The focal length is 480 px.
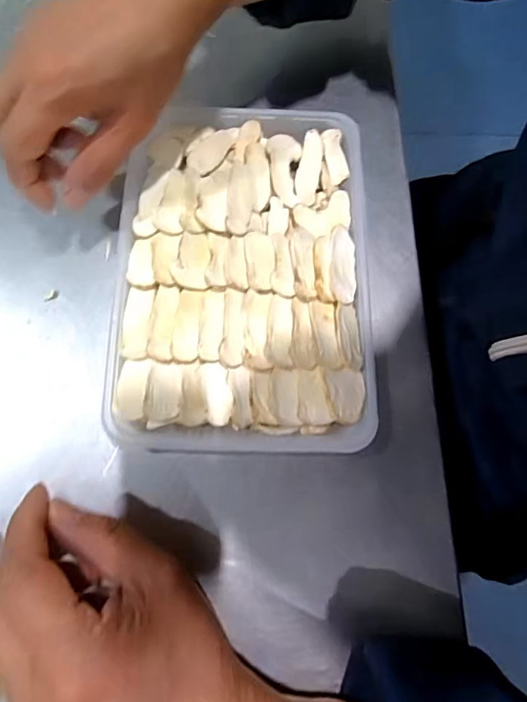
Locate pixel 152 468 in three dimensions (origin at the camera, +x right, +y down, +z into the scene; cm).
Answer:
(-6.9, 6.9, 30.4)

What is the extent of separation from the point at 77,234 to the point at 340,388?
0.21 meters

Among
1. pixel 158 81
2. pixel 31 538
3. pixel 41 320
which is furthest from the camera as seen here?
pixel 41 320

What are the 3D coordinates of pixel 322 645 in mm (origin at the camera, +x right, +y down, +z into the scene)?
(32, 159, 291)

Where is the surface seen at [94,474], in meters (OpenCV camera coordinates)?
(-0.102, 0.071, 0.298)

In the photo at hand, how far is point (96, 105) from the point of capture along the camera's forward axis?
231 millimetres

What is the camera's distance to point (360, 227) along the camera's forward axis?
1.059 feet

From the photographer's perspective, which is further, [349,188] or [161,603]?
[349,188]

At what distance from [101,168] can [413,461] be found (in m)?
0.26

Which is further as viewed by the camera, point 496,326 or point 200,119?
point 200,119

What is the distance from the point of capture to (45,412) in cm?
30.2

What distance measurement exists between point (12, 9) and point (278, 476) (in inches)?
16.75

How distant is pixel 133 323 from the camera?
290 mm

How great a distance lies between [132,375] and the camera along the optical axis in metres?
0.28

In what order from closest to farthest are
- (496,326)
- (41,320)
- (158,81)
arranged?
(158,81) < (496,326) < (41,320)

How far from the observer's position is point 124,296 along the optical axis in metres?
0.30

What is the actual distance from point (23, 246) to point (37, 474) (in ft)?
0.50

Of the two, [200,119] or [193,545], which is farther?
[200,119]

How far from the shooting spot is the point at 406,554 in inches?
11.88

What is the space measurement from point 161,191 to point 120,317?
89 millimetres

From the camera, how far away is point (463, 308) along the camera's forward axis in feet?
1.11

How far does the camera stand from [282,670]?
288 mm

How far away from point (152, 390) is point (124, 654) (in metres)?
0.12
